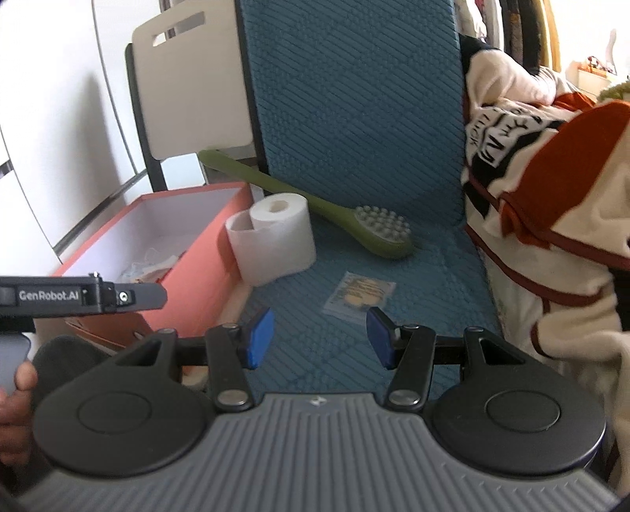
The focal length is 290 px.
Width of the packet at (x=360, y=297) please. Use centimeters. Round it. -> Maybe 8 centimeters.
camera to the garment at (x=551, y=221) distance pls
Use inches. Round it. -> It's about 9 inches away.
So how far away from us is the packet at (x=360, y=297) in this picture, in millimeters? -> Its depth is about 402 millimeters.
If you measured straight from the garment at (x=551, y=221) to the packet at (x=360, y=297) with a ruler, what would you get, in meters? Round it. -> Roughly 0.27 meters.
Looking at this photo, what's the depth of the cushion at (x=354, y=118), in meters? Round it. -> I'd say 0.45 meters.
